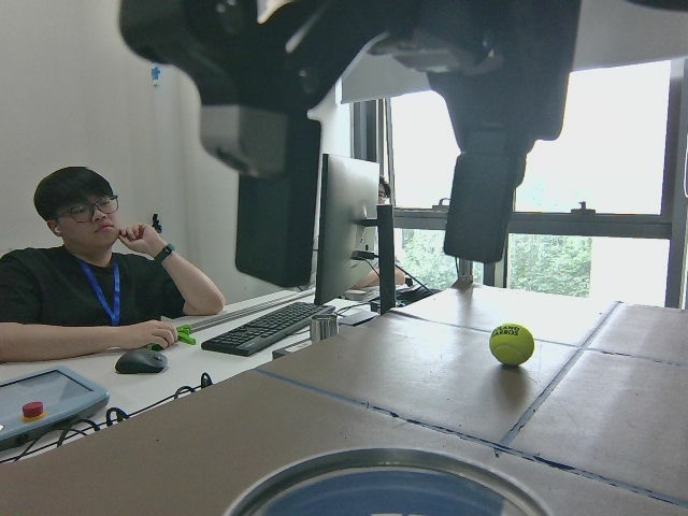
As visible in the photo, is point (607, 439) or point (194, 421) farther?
point (194, 421)

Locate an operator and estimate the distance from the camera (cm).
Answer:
(81, 281), 132.0 cm

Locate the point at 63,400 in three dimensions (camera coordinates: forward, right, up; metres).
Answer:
(0.857, -0.482, -0.240)

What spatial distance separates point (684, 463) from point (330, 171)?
762 mm

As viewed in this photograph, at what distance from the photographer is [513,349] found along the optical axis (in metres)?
0.759

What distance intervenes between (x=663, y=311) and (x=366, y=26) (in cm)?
116.9

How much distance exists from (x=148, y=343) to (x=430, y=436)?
0.842 metres

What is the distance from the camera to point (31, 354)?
44.31 inches

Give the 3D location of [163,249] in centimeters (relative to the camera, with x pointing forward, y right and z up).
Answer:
(144.1, -52.0, 3.2)

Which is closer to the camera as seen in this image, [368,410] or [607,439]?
[607,439]

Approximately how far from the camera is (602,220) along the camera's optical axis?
8.134ft

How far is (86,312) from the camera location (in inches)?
50.99

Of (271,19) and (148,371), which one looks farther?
(148,371)

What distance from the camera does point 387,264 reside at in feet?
4.111

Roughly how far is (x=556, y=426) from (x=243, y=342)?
770mm

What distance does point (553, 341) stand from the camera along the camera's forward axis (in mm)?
902

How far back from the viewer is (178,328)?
52.15 inches

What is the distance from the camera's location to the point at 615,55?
213.7 centimetres
